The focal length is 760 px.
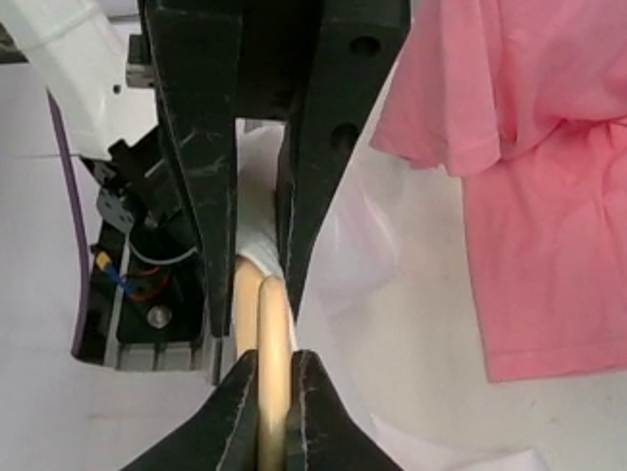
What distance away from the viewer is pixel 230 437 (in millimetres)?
97

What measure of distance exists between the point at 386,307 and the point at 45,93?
0.44 m

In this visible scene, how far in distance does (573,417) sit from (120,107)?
0.39m

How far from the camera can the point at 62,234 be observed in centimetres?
68.0

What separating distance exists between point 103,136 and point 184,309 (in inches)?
6.45

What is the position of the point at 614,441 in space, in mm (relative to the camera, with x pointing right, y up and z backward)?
(213, -145, -524)

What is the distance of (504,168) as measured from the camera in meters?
0.67

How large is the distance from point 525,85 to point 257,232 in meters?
0.39

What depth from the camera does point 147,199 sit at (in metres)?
0.54

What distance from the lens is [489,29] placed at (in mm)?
502

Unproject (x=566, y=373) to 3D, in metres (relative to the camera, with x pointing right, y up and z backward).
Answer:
(0.188, -0.103, -0.555)

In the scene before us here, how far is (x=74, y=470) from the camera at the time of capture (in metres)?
0.55

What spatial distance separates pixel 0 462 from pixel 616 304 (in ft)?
1.59

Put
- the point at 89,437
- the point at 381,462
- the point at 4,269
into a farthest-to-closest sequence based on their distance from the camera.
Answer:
the point at 4,269
the point at 89,437
the point at 381,462

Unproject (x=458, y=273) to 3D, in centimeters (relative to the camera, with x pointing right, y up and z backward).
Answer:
(11.8, -3.1, -61.8)

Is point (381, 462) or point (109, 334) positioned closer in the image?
point (381, 462)

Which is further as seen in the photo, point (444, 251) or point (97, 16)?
point (444, 251)

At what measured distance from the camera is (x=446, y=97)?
0.50m

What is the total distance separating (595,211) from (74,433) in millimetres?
452

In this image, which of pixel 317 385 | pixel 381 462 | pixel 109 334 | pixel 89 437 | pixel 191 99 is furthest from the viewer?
pixel 109 334

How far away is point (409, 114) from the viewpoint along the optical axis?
552 mm

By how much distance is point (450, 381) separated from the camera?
1.842 feet

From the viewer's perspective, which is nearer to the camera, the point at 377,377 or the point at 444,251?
the point at 377,377
